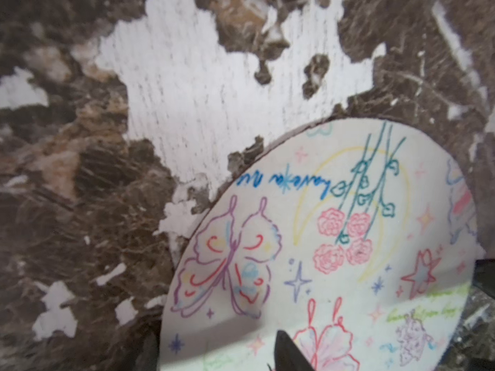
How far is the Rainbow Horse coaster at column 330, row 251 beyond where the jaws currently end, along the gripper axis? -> about 2.3 cm
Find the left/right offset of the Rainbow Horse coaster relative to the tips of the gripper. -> right: 5.1 cm
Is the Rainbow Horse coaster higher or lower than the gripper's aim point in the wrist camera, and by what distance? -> up: 2.5 cm
